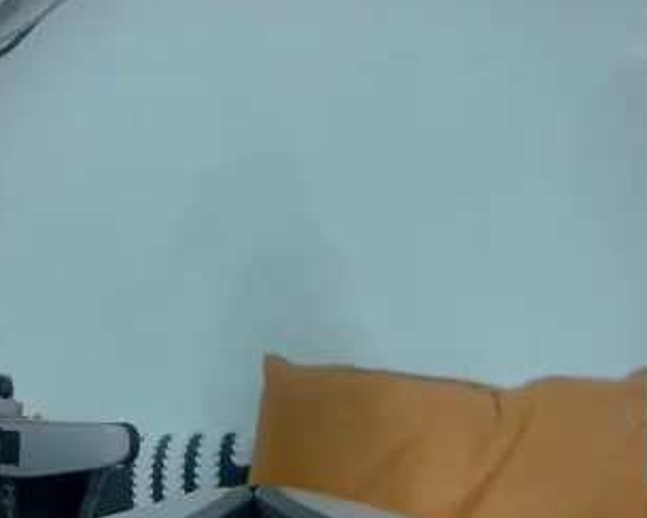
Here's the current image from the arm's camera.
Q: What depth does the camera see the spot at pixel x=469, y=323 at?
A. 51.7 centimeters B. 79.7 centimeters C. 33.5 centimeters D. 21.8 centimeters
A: A. 51.7 centimeters
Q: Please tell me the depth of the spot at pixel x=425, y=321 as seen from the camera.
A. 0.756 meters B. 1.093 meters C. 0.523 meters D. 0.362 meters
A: C. 0.523 meters
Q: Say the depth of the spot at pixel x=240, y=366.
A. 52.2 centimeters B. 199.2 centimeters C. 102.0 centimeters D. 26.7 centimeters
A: A. 52.2 centimeters
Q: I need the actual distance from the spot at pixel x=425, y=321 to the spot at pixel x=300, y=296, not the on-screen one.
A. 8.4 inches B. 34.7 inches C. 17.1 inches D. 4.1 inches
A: A. 8.4 inches
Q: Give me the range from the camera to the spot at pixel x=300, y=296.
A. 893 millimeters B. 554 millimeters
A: B. 554 millimeters
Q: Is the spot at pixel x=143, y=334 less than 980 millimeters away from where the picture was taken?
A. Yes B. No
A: A. Yes
